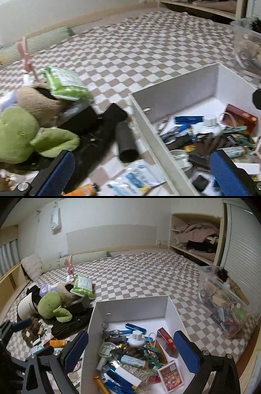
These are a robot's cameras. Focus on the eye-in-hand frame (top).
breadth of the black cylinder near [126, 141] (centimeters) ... 4
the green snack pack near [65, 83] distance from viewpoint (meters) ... 0.43
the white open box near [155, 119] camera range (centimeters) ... 42
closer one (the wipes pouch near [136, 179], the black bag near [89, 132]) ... wipes pouch
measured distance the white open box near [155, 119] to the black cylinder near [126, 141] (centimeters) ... 11
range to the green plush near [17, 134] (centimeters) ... 29
